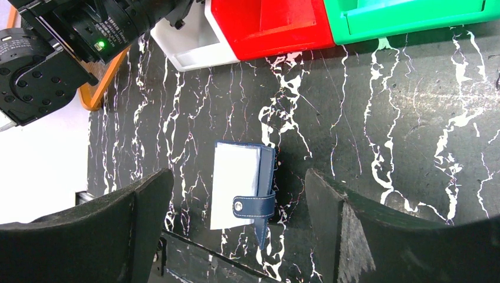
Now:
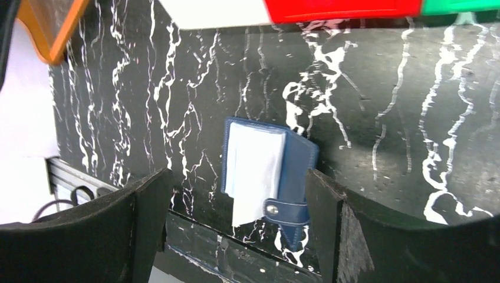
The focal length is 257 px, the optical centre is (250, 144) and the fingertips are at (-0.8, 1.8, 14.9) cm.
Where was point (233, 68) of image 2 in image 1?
[222, 100]
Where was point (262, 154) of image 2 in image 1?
[241, 168]
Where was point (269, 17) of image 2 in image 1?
[235, 56]
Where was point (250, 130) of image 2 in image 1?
[232, 147]
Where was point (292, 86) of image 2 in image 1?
[264, 110]
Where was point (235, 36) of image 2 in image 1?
[223, 75]
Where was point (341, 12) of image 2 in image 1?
[283, 47]
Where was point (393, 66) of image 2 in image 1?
[337, 86]
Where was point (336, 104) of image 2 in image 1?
[298, 121]
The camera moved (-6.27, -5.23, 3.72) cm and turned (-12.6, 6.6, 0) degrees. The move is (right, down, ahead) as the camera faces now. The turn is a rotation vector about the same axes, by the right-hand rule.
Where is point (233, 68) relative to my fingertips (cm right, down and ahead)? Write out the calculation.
Same point in image 1: (222, 100)
Lens distortion: small
With the camera's turn undone = (222, 100) rotated by (12.6, -6.6, 0) degrees = (188, 37)
Parallax in x = 188 - 233 = -45 px
Pixels from centre = 188 - 250 = -62 px
Depth = (focal length * move right - pixels from centre * move ahead) / parallax = (257 * (-6.27) - (-62) * 3.72) / (-45) = (-1611.39 - (-230.64)) / (-45) = -1380.75 / (-45) = 30.7 cm
Right of the camera = (x - centre x) * depth / focal length = (233 - 250) * 30.7 / 257 = -2.0 cm
Down from the camera = (y - centre y) * depth / focal length = (68 - 144) * 30.7 / 257 = -9.1 cm
Offset = (right, down, depth) - fingertips = (-2.0, -9.1, 30.7) - (-0.8, 1.8, 14.9) = (-1.2, -10.9, 15.8) cm
Between the fingers? no
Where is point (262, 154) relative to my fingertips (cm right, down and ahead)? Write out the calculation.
Same point in image 1: (241, 168)
Lens distortion: small
With the camera's turn undone = (241, 168) rotated by (12.6, -6.6, 0) degrees = (211, 111)
Parallax in x = 211 - 262 = -51 px
Pixels from centre = 211 - 250 = -39 px
Depth = (focal length * move right - pixels from centre * move ahead) / parallax = (257 * (-6.27) - (-39) * 3.72) / (-51) = (-1611.39 - (-145.08)) / (-51) = -1466.31 / (-51) = 28.8 cm
Right of the camera = (x - centre x) * depth / focal length = (262 - 250) * 28.8 / 257 = 1.3 cm
Down from the camera = (y - centre y) * depth / focal length = (154 - 144) * 28.8 / 257 = 1.1 cm
Offset = (right, down, depth) - fingertips = (1.3, 1.1, 28.8) - (-0.8, 1.8, 14.9) = (2.1, -0.7, 13.9) cm
Between the fingers? no
